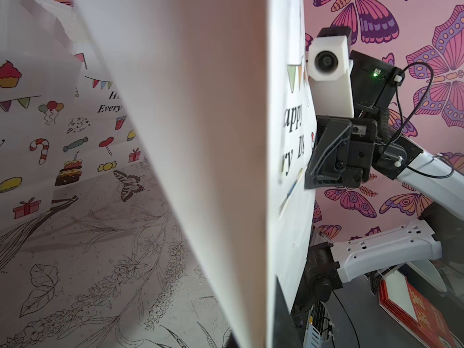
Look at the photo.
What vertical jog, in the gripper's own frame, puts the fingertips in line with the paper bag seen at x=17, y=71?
6.2 centimeters up
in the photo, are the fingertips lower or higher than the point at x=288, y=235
lower
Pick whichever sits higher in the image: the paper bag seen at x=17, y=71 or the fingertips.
the paper bag seen at x=17, y=71
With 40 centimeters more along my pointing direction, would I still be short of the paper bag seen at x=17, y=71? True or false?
false
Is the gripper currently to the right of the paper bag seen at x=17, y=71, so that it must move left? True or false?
true
